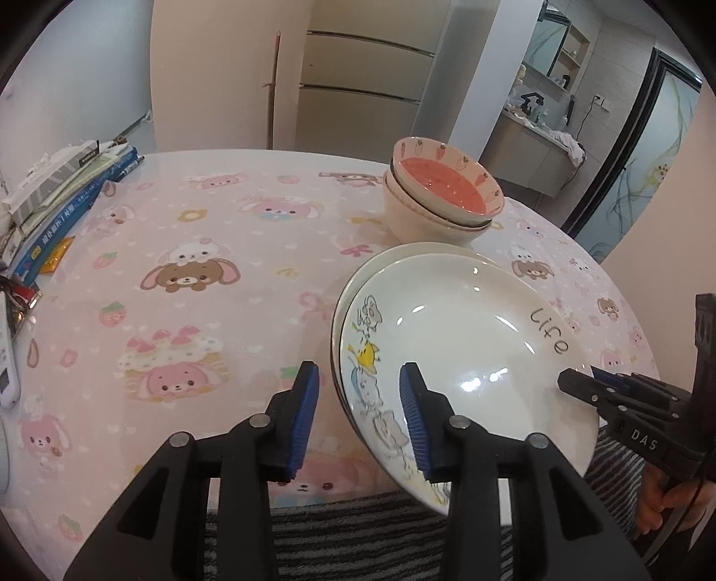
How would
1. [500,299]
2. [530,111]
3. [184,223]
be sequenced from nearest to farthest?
[500,299]
[184,223]
[530,111]

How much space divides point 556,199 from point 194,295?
2411 mm

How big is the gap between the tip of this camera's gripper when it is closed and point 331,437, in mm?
64

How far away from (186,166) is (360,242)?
0.978 ft

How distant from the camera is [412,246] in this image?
0.21m

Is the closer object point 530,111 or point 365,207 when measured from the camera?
point 365,207

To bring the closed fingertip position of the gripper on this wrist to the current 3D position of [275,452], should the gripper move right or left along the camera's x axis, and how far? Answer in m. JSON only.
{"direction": "left", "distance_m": 0.023}

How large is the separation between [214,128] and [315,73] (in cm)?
82.1

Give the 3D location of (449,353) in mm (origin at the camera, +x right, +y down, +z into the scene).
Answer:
(71, 42, 198)

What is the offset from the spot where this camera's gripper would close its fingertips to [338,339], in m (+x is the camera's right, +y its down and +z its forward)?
(-0.009, -0.012, 0.017)

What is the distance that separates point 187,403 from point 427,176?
0.31 metres

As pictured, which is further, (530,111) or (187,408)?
(530,111)

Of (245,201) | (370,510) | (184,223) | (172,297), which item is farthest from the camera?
(245,201)

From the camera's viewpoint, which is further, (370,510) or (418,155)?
(418,155)

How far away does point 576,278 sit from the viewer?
0.35m

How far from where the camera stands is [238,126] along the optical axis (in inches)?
50.00

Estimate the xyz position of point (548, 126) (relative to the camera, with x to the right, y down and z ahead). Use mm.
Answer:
(1487, -1329, 1416)

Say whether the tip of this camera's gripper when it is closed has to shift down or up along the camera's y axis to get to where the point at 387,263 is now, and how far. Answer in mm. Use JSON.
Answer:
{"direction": "up", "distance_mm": 60}

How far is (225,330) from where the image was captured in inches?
7.50

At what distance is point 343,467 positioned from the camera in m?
0.15

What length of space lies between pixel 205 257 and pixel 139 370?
12.0 centimetres

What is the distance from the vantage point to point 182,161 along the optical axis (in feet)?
1.09

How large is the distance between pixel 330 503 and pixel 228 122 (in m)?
1.75

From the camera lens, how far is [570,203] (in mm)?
1536

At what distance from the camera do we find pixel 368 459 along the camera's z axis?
0.16 metres

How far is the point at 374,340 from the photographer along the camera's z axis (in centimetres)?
17.1

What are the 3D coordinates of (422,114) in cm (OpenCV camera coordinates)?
(41.1, -115.1, 140.1)
